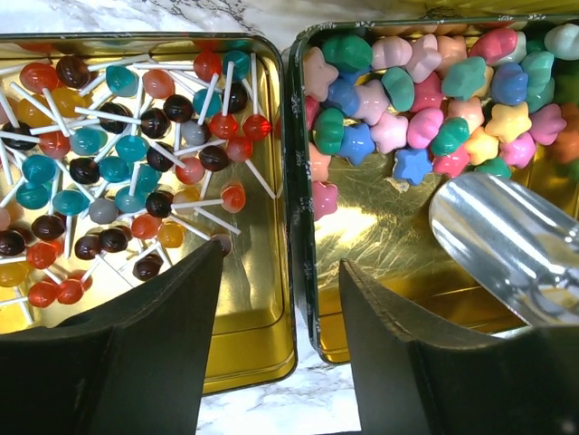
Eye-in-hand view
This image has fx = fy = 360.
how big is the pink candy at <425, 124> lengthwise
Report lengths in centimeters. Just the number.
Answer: 2.5
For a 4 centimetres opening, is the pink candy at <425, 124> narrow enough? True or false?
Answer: true
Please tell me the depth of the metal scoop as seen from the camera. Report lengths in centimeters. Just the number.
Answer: 20.5
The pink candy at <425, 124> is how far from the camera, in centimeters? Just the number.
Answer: 19.8
